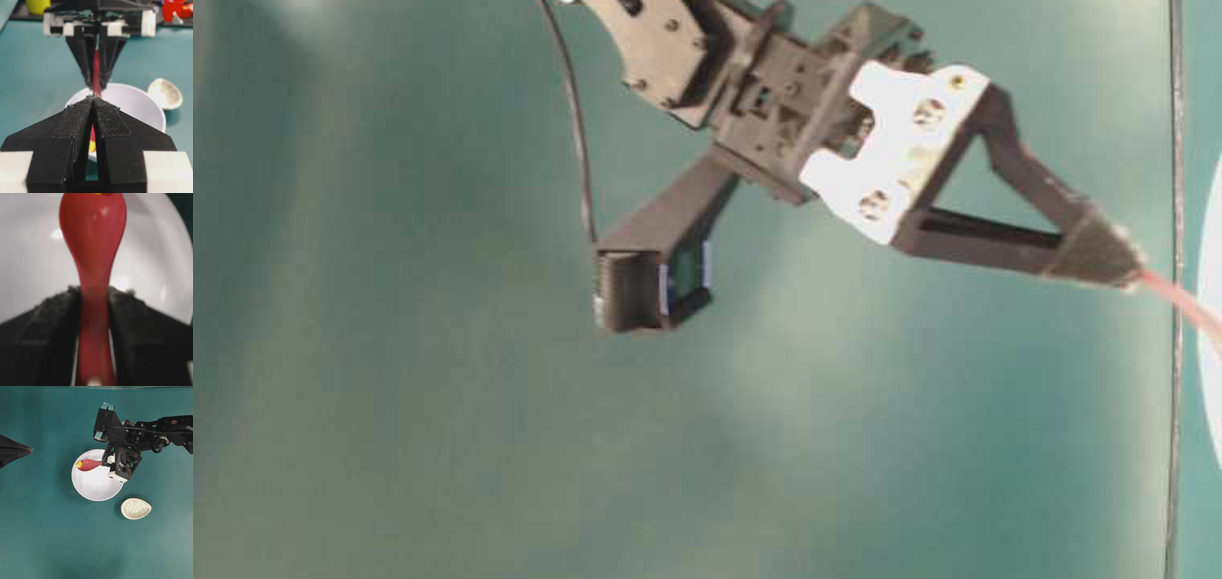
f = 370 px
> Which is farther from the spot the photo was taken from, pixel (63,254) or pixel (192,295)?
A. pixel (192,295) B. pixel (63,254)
B
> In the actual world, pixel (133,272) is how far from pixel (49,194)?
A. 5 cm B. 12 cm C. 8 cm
C
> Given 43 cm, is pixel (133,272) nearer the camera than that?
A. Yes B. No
A
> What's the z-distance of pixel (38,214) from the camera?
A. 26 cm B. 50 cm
A
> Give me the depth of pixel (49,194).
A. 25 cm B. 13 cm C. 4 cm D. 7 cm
A
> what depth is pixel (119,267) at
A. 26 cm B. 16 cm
A
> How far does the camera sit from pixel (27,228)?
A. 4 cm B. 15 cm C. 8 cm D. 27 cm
D
